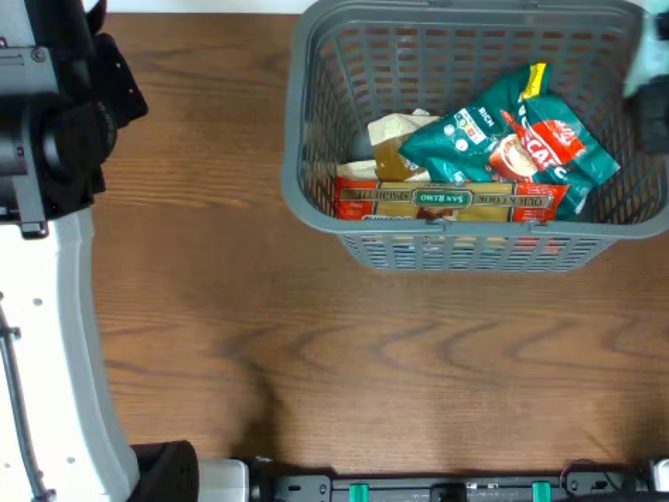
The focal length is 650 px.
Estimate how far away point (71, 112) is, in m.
0.347
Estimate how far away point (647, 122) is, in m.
0.575
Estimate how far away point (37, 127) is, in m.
0.324
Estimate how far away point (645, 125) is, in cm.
57.6
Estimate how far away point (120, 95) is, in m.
0.520
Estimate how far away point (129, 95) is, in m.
0.524
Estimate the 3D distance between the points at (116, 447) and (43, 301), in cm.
11.0
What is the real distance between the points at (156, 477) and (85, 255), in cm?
15.2
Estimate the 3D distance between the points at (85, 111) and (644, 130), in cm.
44.1
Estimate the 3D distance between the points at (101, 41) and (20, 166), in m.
0.229
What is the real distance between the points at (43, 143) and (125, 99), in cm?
21.2
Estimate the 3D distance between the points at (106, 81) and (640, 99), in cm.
43.8
